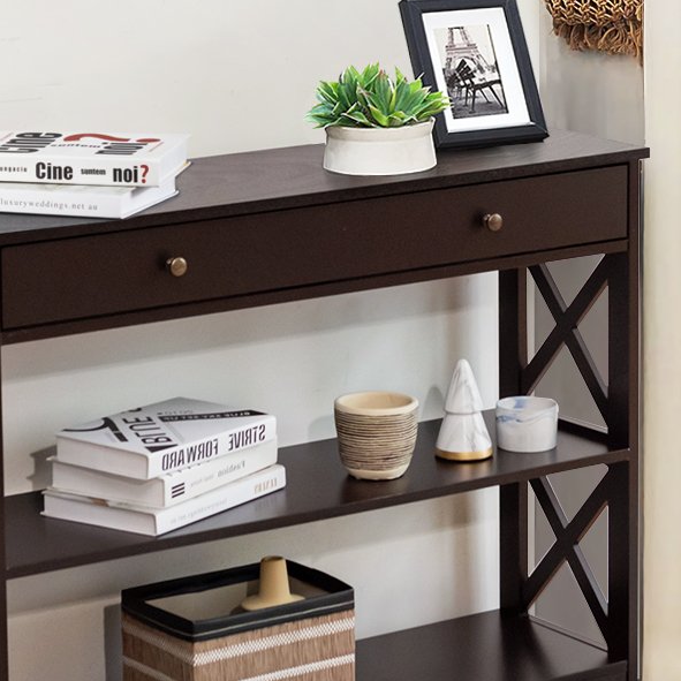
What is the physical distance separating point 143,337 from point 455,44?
2.05 feet

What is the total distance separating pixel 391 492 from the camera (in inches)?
115

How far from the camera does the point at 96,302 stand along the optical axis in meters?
2.59

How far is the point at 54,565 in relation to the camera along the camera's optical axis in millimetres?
2641

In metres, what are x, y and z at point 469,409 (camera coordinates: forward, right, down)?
(3.06, 0.19, 0.10)

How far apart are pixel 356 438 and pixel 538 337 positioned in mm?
580

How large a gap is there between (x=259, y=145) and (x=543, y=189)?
1.44ft

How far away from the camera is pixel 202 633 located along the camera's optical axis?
9.18ft

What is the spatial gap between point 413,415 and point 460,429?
0.11 m

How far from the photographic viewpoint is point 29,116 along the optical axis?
2.88 meters

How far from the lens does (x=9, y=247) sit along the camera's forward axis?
2.51 meters

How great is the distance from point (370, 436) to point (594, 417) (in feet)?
1.99

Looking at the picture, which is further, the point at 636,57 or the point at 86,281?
the point at 636,57

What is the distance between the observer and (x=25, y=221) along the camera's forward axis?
2.55 m

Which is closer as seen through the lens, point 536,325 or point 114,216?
point 114,216

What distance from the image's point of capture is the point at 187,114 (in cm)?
300

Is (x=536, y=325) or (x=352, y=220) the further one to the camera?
(x=536, y=325)

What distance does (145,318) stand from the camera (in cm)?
264

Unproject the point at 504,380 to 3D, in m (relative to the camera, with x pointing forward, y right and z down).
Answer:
(3.33, 0.27, 0.07)

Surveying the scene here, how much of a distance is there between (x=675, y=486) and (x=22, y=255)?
117 cm

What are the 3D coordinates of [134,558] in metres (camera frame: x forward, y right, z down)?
(3.05, -0.30, 0.32)
